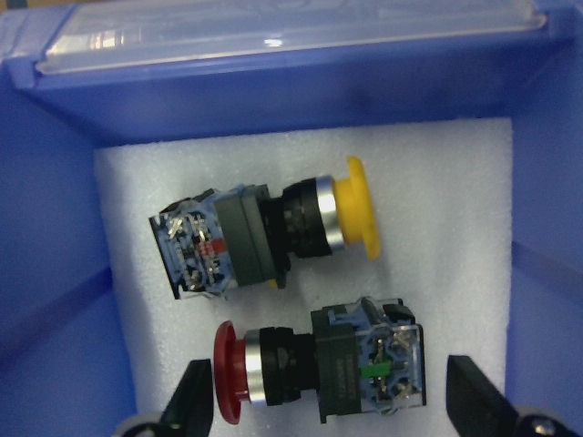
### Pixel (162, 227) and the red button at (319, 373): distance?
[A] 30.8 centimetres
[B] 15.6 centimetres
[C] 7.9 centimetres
[C]

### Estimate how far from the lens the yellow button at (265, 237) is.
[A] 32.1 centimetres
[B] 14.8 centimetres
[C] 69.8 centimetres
[B]

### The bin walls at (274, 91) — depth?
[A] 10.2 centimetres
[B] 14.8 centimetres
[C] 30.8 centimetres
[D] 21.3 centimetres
[B]

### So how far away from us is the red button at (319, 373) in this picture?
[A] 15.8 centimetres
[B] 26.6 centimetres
[A]

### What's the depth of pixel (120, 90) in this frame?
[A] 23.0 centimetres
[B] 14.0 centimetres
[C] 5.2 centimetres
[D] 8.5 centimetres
[B]

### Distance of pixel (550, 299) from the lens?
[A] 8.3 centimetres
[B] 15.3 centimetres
[B]

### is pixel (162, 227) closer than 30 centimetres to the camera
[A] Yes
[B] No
[A]

